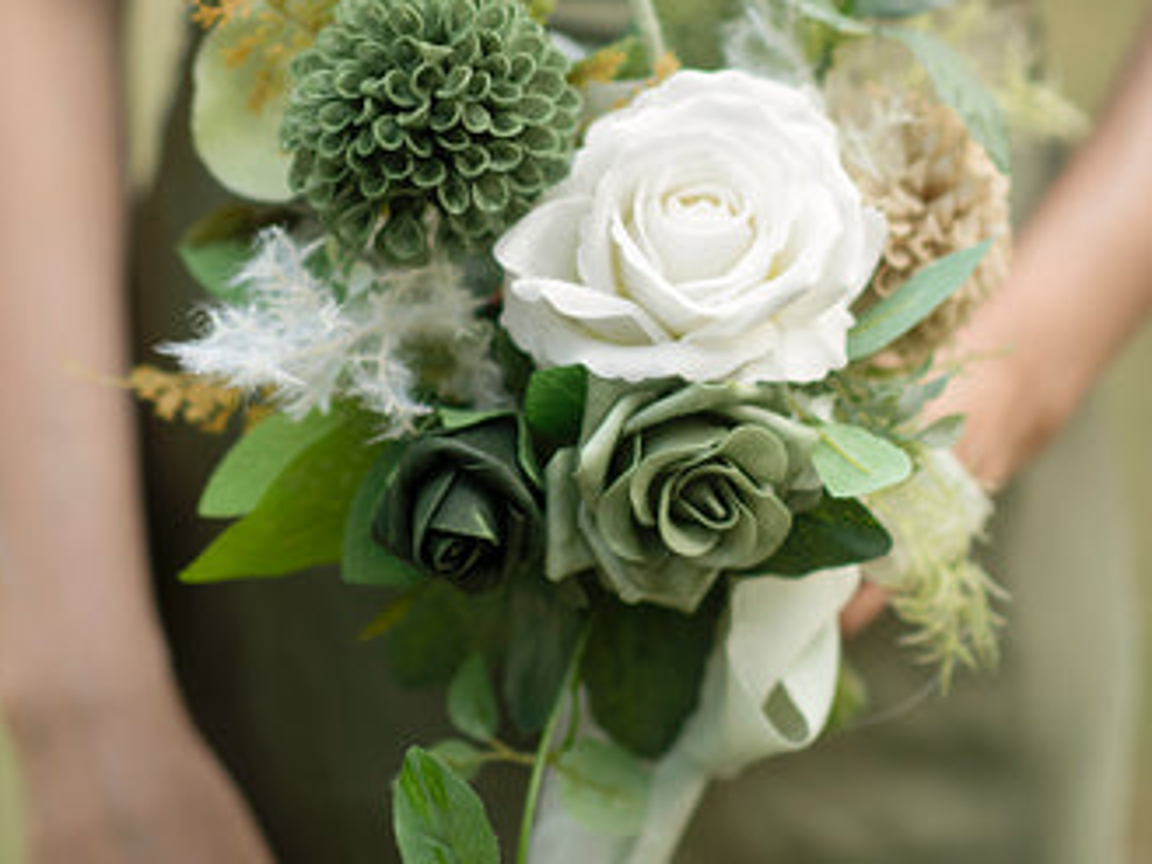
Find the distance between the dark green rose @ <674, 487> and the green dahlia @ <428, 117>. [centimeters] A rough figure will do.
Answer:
11
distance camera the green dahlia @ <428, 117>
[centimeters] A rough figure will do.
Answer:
70
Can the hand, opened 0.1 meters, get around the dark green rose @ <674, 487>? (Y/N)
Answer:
Y
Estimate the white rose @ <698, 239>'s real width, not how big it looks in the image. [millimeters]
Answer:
94
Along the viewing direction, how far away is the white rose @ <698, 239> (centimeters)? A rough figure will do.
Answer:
71
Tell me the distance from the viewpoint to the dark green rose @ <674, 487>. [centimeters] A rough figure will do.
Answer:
71
